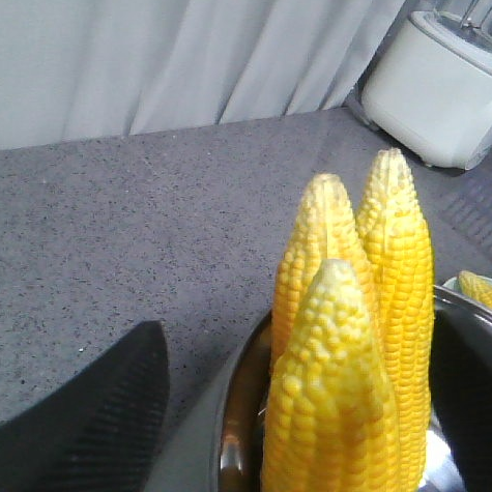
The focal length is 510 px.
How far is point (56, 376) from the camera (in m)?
0.311
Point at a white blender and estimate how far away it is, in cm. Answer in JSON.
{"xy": [445, 88], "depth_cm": 71.4}
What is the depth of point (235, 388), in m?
0.196
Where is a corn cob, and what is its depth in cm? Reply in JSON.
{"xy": [329, 418], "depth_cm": 14.1}
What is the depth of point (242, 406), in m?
0.192
